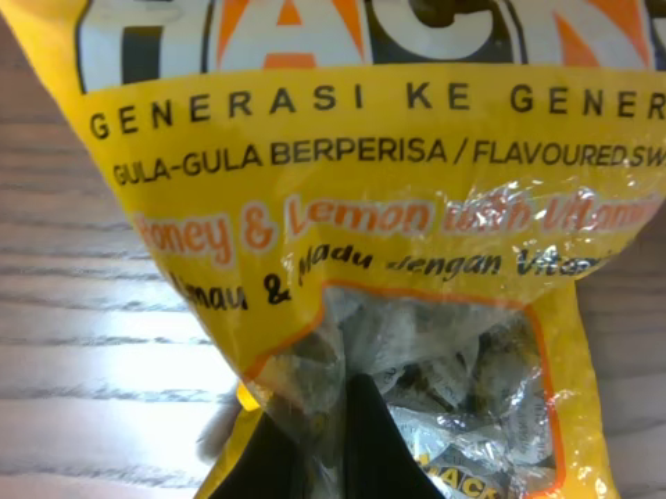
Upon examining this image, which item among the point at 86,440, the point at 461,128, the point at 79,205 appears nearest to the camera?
the point at 461,128

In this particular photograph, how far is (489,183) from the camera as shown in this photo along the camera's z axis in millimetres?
84

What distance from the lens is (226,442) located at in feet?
0.403

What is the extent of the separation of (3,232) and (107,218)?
2.6cm

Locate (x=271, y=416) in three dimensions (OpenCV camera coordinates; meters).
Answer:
(-0.011, 0.029, 0.077)

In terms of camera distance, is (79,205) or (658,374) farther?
(658,374)

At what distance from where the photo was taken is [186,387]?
0.395 ft

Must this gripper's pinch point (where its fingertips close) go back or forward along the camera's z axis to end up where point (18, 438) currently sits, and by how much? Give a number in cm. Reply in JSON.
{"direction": "forward", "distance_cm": 2.8}

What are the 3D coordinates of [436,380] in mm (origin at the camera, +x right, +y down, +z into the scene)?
(25, 31, 109)

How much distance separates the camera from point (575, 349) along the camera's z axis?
115 millimetres

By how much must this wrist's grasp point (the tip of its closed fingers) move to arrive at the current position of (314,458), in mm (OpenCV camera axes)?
(1, -4, -29)

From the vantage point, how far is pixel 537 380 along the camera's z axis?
113mm

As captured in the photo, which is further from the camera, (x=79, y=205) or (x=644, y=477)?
(x=644, y=477)

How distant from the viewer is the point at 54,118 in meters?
0.097

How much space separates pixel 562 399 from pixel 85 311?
0.122m

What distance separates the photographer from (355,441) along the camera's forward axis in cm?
6.7

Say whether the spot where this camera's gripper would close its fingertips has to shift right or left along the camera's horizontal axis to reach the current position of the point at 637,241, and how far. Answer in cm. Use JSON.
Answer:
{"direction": "right", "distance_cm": 8.0}

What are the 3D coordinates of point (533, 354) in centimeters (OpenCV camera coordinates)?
(4.9, 2.6, 11.2)

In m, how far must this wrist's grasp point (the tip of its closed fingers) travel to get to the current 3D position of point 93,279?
0.064

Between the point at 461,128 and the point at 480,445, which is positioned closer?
the point at 461,128

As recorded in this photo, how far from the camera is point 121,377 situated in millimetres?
118

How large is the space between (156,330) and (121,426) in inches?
1.28

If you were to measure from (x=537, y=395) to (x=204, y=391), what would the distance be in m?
0.086

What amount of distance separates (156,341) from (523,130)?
9.8 centimetres

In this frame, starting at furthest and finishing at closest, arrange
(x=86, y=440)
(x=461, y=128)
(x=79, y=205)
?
(x=86, y=440), (x=79, y=205), (x=461, y=128)

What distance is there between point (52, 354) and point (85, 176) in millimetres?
49

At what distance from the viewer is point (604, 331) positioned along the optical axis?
122 mm
